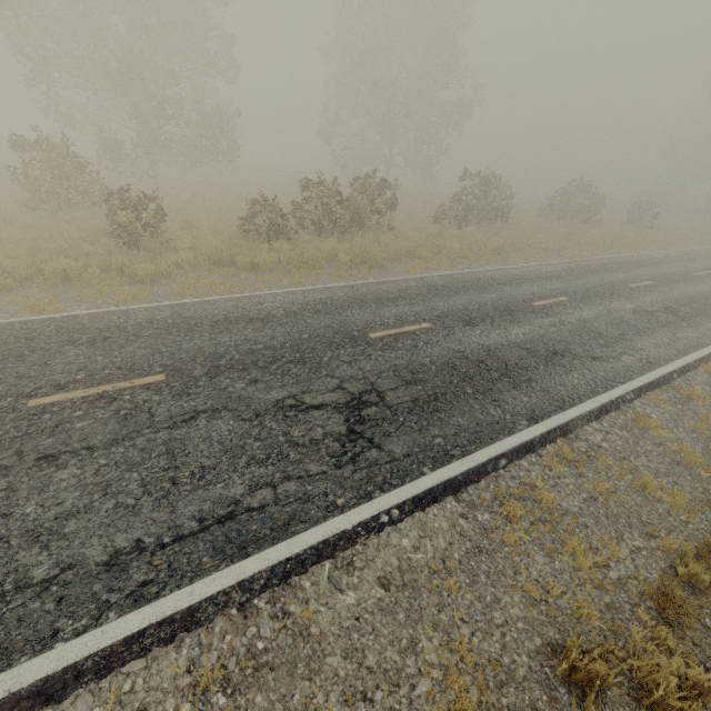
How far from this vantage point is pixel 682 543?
14.2 ft

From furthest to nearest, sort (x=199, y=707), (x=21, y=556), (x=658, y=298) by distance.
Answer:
(x=658, y=298)
(x=21, y=556)
(x=199, y=707)

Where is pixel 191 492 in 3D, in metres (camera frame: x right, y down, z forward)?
(-1.90, 1.59, 4.13)

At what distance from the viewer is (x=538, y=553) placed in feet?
13.4

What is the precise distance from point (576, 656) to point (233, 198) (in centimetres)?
2721

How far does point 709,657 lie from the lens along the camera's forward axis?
3336 millimetres

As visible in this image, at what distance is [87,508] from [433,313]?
791 cm

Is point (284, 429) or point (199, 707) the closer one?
point (199, 707)

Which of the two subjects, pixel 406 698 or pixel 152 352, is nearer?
pixel 406 698

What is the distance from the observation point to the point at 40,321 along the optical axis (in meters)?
7.42

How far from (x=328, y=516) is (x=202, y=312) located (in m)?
6.10

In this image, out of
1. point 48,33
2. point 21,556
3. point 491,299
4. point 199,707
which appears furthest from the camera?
point 48,33

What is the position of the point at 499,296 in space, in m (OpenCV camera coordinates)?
(4.50, -1.86, 11.11)

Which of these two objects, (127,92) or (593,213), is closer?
(127,92)

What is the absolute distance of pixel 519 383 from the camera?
22.4 feet

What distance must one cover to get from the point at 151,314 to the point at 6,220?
12183 millimetres

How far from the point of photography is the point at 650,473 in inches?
207

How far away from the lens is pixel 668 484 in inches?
201

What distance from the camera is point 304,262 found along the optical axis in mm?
12820

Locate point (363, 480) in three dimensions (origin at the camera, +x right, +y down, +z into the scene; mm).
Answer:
(107, 1599, 4547)

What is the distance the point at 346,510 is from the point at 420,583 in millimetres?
1073

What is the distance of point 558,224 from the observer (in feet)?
88.4
